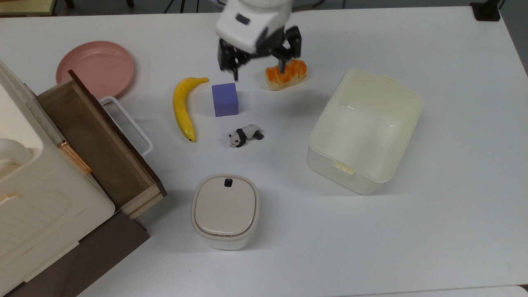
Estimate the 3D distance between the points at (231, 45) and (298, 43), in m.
0.119
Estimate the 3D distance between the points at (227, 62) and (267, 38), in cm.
10.4
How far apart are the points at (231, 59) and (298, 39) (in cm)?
12.6
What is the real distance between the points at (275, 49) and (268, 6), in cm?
14.3
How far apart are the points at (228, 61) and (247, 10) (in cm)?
16.0
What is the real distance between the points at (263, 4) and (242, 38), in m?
0.054
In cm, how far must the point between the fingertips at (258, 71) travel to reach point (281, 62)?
5.2
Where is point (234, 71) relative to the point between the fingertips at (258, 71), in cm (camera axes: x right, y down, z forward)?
-4.3, 0.7, -3.8
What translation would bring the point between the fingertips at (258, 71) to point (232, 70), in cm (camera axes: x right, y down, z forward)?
-4.6, 0.5, -3.6
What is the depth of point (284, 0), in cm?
51.2
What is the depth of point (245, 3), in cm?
51.0
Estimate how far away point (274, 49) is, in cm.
63.9
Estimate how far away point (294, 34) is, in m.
0.636
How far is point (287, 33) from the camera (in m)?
0.638
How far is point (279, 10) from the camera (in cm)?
51.8
